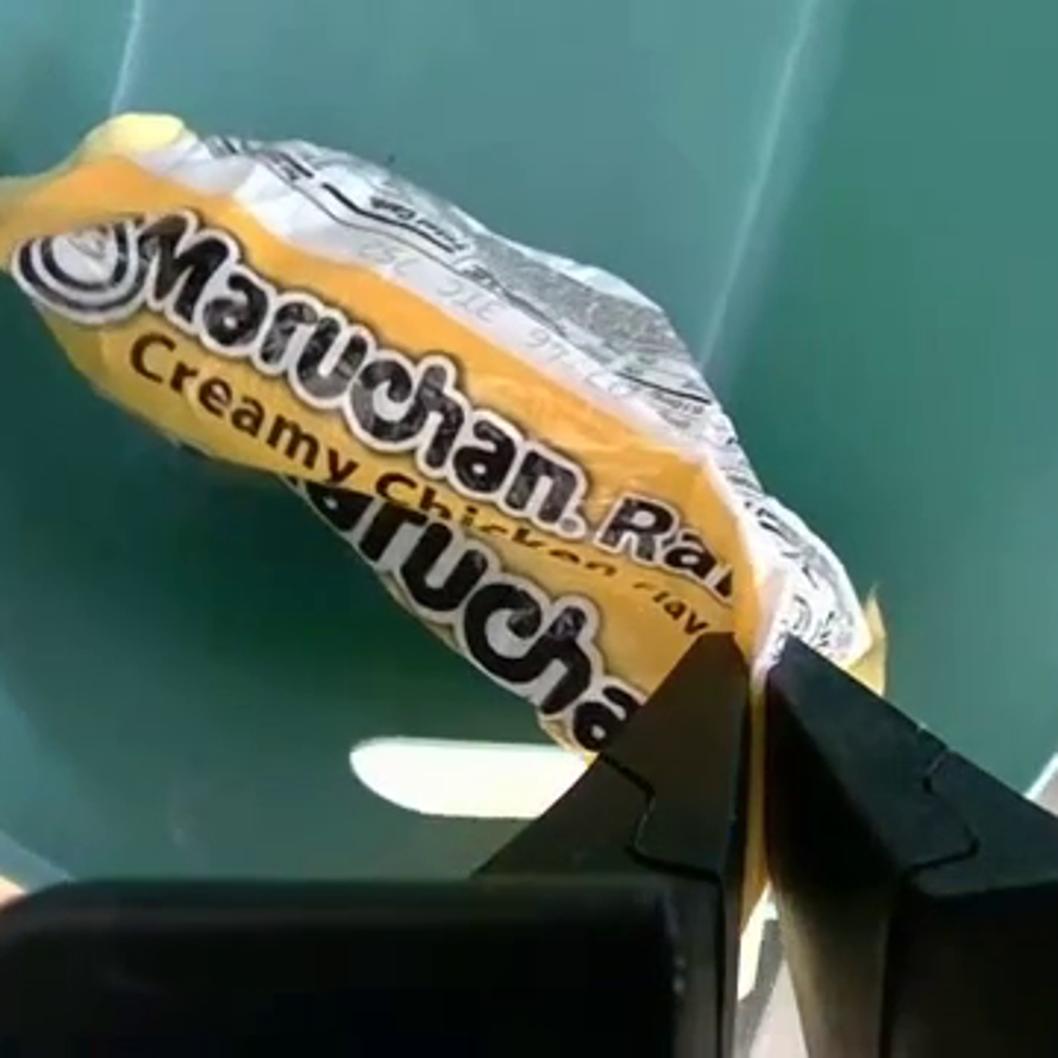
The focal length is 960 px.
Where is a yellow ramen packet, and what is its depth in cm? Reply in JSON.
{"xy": [380, 354], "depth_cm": 10.3}
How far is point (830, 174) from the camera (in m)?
0.237
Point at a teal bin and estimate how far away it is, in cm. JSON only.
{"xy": [918, 195], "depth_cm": 21.7}
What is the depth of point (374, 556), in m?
0.111
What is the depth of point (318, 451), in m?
0.104
